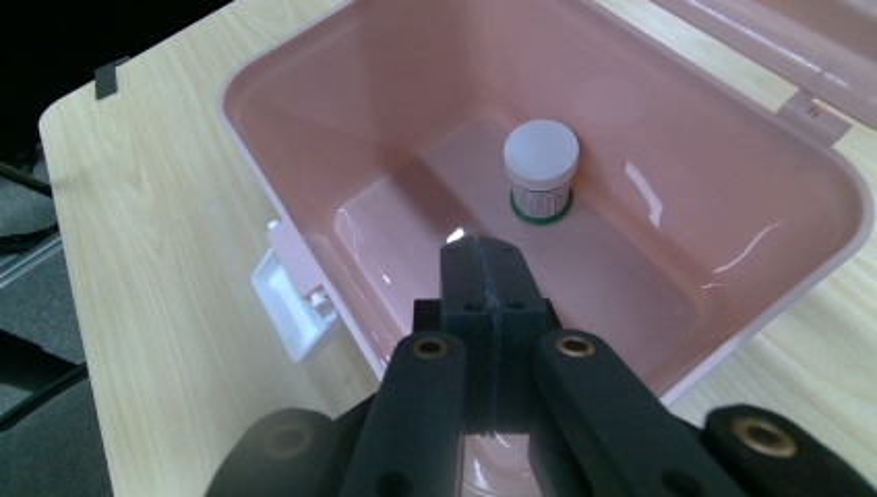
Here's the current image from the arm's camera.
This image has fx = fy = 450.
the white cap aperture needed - 3.8 cm
